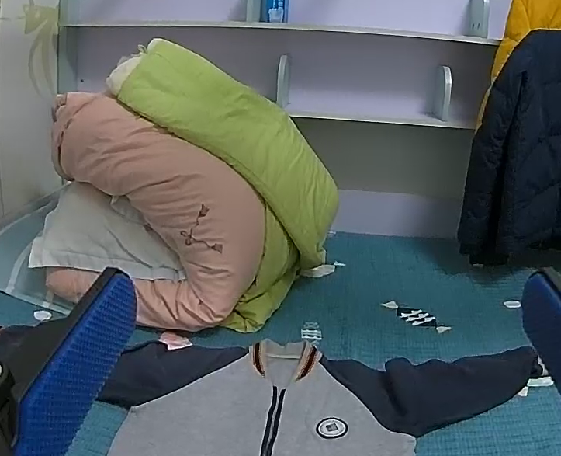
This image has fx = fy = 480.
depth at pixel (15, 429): 7.3 cm
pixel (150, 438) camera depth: 69.4 cm
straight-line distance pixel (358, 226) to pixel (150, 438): 100.1 cm
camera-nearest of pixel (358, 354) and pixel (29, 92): pixel (358, 354)
